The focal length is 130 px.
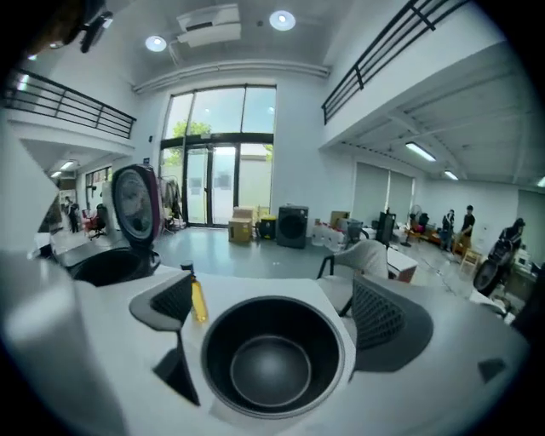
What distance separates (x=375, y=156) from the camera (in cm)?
313.3

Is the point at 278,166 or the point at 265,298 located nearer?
the point at 265,298

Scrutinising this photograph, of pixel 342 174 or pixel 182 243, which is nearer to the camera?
pixel 182 243

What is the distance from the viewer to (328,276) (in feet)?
3.337

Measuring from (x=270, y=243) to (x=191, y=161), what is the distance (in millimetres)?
3263

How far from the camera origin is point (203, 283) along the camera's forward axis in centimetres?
47.4

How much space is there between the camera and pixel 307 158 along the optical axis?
10.340 feet

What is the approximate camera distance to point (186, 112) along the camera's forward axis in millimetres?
2996

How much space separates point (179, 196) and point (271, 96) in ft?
13.145

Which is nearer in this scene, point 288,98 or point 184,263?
point 184,263

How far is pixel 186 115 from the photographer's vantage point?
301.3 centimetres

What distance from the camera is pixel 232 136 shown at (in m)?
3.180

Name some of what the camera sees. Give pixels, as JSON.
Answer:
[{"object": "pot", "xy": [273, 357]}]

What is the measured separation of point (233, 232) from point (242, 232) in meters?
0.195

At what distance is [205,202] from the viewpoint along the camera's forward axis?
137.28 inches

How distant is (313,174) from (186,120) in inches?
166.53

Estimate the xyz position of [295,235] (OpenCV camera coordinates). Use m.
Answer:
(0.505, 0.430, 2.579)

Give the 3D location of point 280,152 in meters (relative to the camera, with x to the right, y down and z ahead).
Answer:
(0.244, -1.599, 3.143)
